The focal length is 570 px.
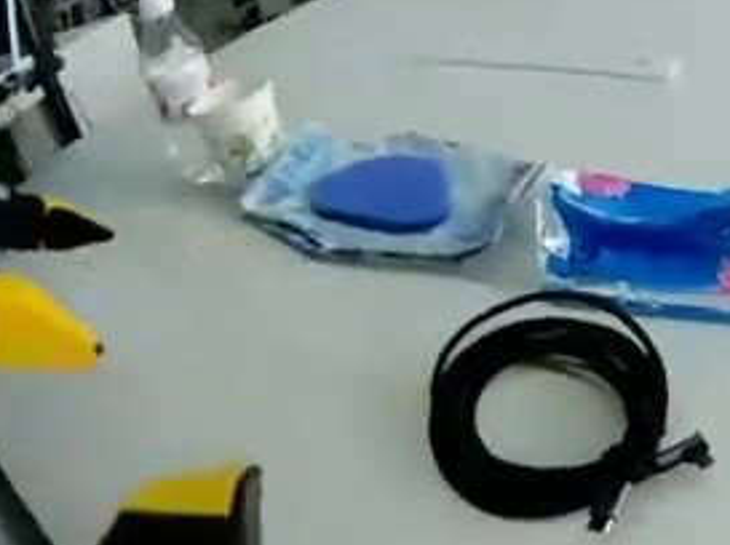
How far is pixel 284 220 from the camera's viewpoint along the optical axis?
403mm

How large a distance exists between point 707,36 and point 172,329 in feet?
2.048

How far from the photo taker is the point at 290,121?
57.2 cm

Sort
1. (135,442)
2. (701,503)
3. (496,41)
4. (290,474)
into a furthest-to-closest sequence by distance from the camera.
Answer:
(496,41) → (135,442) → (290,474) → (701,503)

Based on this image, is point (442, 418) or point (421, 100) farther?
point (421, 100)

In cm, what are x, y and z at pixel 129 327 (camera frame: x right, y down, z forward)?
(-16.9, 4.0, 37.4)

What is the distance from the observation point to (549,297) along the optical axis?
0.268 meters

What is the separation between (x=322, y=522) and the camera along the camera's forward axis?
0.230m

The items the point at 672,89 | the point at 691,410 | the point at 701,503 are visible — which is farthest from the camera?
the point at 672,89

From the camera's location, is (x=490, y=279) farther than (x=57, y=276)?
No

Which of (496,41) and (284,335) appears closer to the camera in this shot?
(284,335)

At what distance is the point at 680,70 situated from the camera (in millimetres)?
460

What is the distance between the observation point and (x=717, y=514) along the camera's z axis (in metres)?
0.175

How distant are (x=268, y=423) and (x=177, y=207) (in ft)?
0.905

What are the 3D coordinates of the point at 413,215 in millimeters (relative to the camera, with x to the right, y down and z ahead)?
(31, -37, 362)

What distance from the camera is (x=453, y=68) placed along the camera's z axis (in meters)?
0.578

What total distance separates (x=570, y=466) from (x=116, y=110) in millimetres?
2299

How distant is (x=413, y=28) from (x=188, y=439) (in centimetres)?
63.6

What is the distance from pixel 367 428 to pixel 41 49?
0.831 m

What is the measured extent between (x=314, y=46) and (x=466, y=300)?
1.936ft

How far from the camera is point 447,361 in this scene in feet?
0.916

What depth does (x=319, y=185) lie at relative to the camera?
41.9 centimetres

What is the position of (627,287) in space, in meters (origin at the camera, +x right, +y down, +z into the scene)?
(0.137, 0.009, 0.272)
